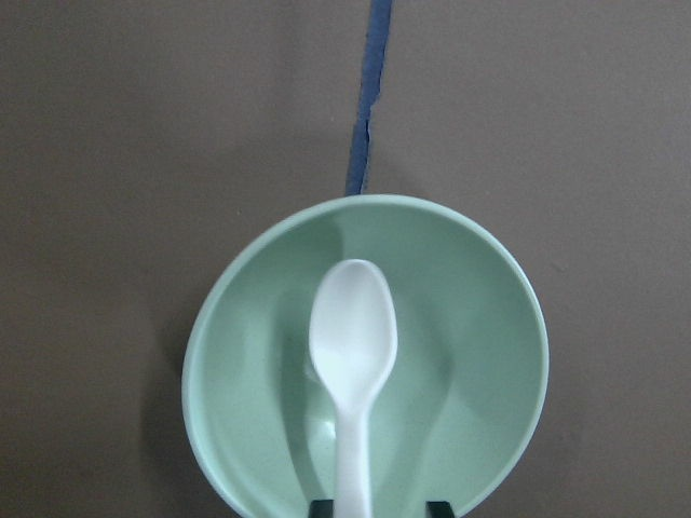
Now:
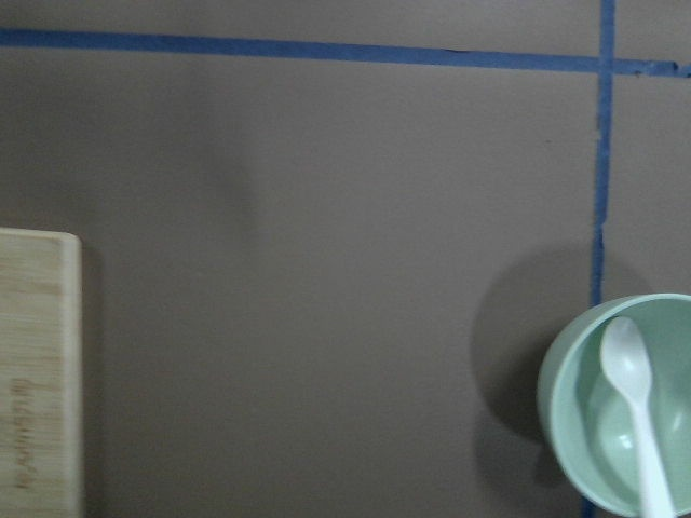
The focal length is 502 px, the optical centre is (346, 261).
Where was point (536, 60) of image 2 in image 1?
out of view
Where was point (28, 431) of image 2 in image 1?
out of view
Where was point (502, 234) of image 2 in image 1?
[208, 94]
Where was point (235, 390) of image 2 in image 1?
out of view
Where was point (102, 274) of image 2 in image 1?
out of view
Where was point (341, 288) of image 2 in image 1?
out of view
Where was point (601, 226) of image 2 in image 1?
[370, 106]
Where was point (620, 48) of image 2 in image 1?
out of view
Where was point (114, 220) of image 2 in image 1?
out of view
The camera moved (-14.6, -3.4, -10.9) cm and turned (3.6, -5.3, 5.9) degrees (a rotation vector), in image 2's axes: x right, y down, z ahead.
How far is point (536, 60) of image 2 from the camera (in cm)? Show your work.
Same point in image 1: out of view, so can't triangulate
Depth ≈ 31.9 cm
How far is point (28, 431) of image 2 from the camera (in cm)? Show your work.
Same point in image 1: out of view, so can't triangulate
Depth ≈ 29.6 cm
